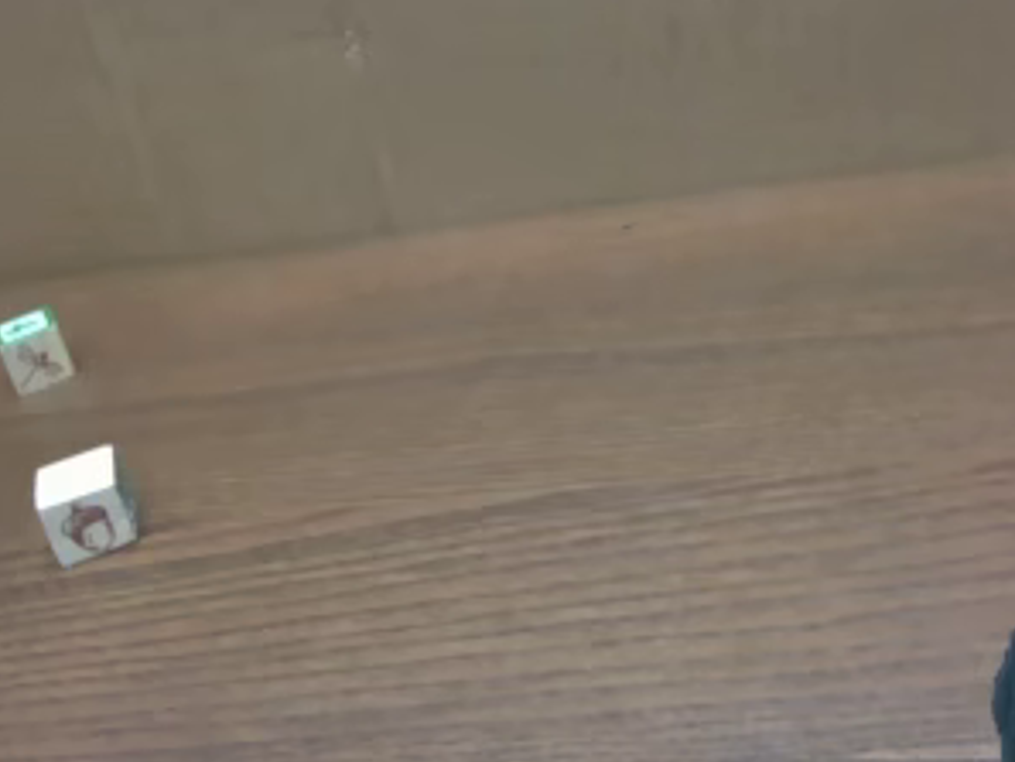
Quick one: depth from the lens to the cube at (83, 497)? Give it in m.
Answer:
0.417 metres
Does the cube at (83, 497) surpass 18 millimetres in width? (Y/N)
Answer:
Y
